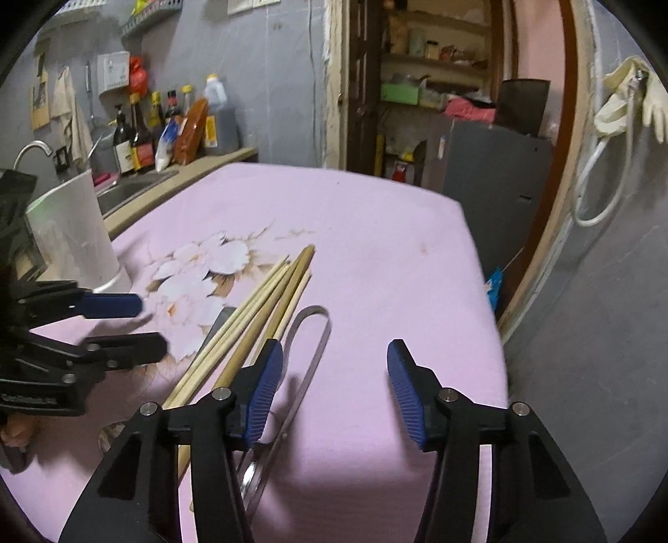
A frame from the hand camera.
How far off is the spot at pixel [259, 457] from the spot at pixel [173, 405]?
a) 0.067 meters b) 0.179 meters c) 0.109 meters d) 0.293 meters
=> a
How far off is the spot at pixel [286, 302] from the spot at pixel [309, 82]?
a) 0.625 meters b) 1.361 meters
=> a
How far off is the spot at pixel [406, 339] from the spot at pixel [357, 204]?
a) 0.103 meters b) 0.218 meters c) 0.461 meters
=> b
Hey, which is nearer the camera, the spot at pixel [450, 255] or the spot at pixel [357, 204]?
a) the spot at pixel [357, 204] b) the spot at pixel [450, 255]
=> b
